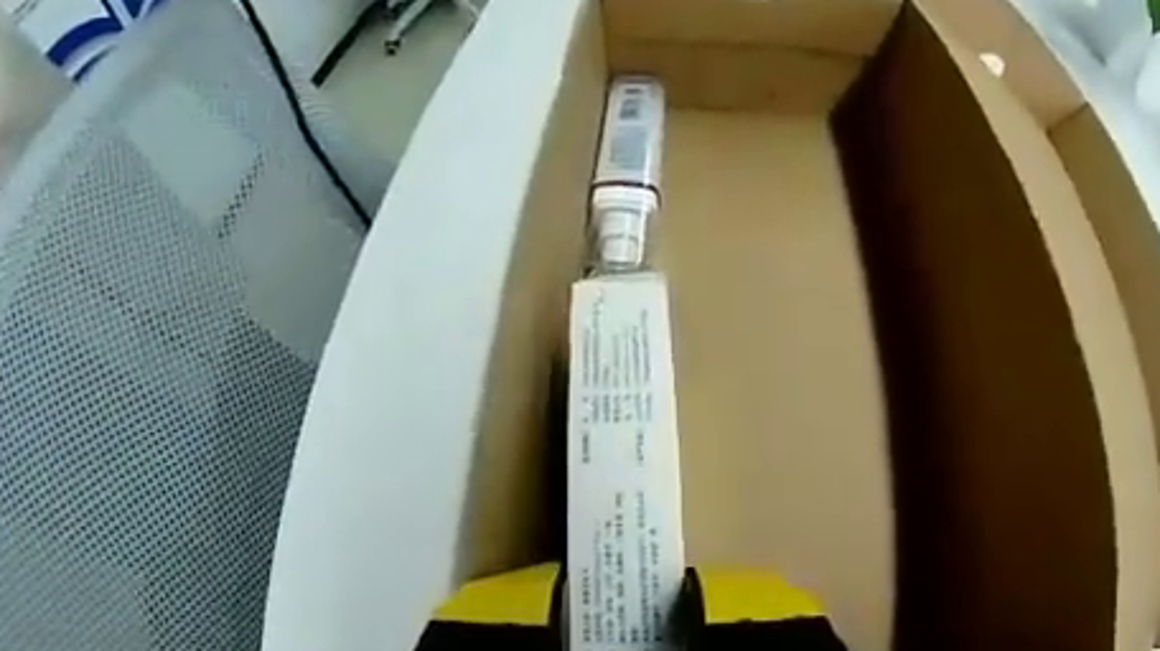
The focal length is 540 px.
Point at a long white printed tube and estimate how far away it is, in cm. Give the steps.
Pixel: (624, 420)
Endpoints: (568, 494), (680, 494)
Size in the image = 680 - 568 = 112 px
Real size ≈ 2.7 cm
Depth = focal length × real size / size in the image = 540 × 2.7 / 112 = 13.0 cm
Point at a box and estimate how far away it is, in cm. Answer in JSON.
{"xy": [1006, 319], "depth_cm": 14.3}
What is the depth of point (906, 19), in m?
0.198
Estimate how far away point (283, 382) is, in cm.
22.9
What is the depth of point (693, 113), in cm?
27.6
